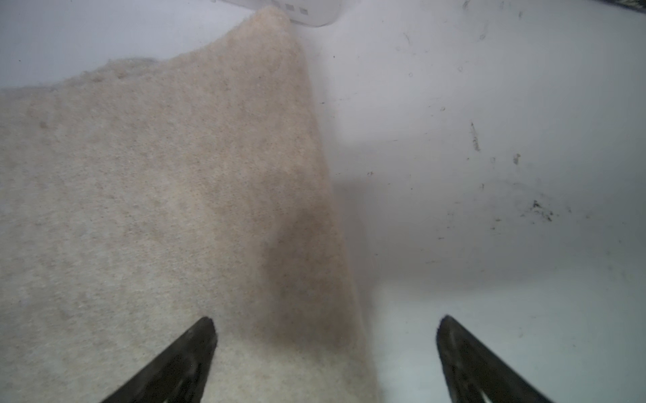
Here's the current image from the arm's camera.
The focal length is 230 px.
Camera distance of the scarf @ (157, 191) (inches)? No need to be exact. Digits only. 6
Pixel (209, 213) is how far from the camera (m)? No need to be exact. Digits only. 0.14
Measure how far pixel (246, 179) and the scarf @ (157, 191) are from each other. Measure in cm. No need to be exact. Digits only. 6
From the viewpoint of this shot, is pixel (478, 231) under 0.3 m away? Yes
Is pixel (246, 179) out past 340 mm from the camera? No
